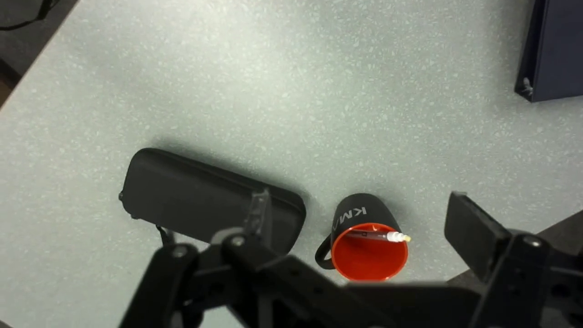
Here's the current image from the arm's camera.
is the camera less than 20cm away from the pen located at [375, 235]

no

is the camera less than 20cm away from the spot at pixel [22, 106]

no

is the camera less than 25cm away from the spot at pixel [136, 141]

no

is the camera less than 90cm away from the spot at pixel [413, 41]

yes

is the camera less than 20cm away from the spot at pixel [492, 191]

no

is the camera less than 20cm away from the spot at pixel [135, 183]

no

